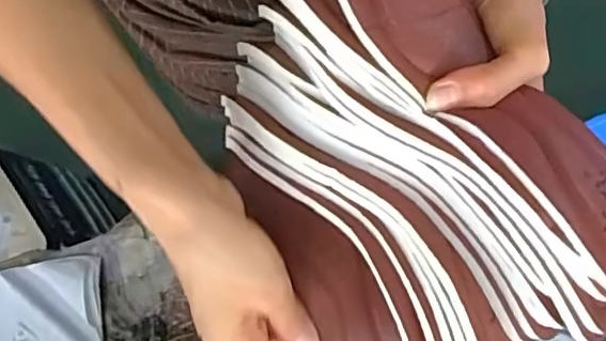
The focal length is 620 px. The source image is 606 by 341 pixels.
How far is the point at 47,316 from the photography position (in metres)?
0.656

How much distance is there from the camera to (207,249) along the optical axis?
321 millimetres

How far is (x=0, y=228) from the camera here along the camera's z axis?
1.099m

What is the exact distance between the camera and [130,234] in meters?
0.674

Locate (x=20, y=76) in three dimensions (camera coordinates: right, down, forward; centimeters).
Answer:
(-13.3, -4.6, 33.5)

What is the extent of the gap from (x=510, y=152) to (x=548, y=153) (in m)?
0.017

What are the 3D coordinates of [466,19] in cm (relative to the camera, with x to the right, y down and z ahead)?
(8.3, -7.5, 30.1)

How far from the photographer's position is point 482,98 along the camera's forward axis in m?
0.278

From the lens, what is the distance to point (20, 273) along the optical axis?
66.8 cm

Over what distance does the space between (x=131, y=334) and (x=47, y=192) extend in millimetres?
658

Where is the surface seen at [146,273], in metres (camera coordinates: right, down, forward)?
(-0.149, 0.103, 0.664)

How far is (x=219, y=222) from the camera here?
32.5cm

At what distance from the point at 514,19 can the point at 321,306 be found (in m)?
0.196

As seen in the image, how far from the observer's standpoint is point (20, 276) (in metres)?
0.668

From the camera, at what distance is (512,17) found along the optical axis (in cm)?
29.5
